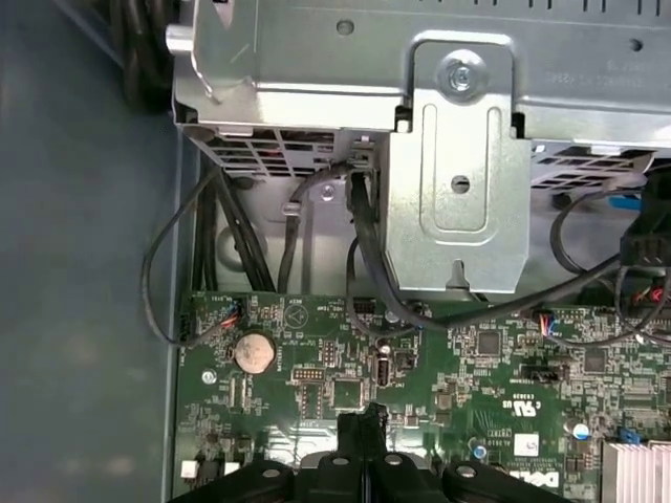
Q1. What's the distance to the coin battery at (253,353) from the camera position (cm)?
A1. 21.2 cm

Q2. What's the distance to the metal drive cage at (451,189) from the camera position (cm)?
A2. 13.9 cm

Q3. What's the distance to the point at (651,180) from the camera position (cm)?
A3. 17.5 cm

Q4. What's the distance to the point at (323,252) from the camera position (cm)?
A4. 23.5 cm

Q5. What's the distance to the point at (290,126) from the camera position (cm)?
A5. 14.2 cm

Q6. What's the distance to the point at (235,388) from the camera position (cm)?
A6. 21.8 cm

